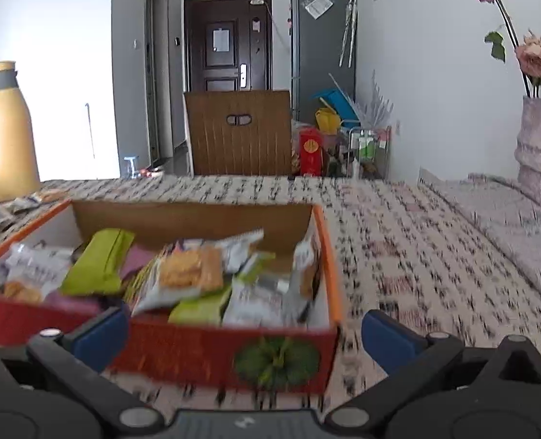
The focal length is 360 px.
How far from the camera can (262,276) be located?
0.39 meters

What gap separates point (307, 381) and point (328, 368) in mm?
19

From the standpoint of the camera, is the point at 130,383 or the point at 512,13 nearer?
the point at 130,383

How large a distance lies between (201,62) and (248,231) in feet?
15.26

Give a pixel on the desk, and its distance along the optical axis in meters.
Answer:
(414, 246), 0.473 meters

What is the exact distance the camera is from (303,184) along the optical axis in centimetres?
73.1

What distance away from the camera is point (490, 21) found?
866mm

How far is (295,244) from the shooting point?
1.439 feet

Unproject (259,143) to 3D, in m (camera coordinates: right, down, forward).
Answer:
(-0.039, -0.276, 1.292)

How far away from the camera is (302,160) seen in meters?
2.00

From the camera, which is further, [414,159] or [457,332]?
[414,159]

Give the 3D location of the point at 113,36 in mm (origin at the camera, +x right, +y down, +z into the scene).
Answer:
(-1232, -1484, 2419)

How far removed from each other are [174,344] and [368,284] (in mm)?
240

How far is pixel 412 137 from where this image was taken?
1.69 meters

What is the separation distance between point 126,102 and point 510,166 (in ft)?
9.52

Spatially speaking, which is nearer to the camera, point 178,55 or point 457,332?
point 457,332

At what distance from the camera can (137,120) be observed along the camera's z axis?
313.3 centimetres

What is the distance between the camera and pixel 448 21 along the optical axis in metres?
1.16
